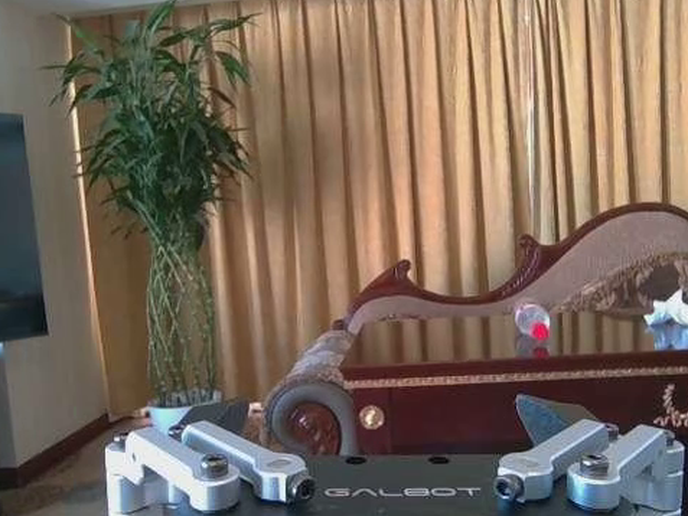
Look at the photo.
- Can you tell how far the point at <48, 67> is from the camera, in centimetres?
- About 290 cm
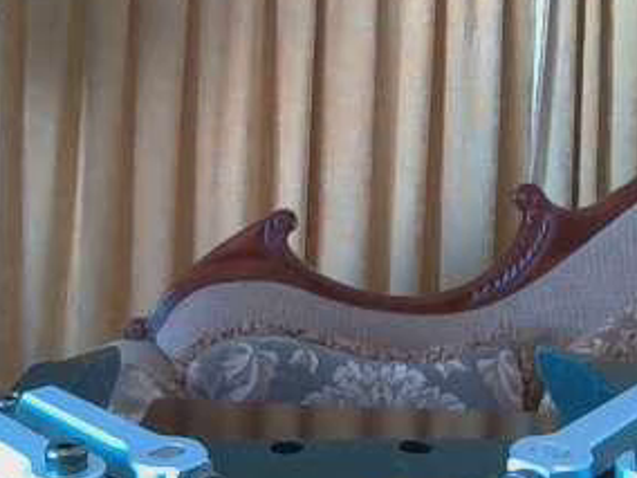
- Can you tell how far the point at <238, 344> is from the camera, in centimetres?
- About 176 cm
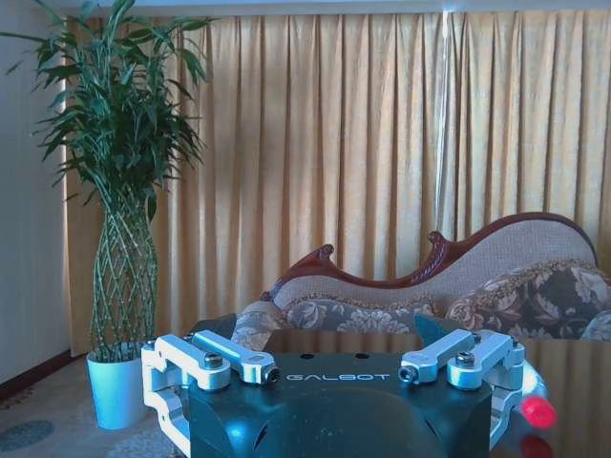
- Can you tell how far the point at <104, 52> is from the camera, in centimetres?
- About 175 cm
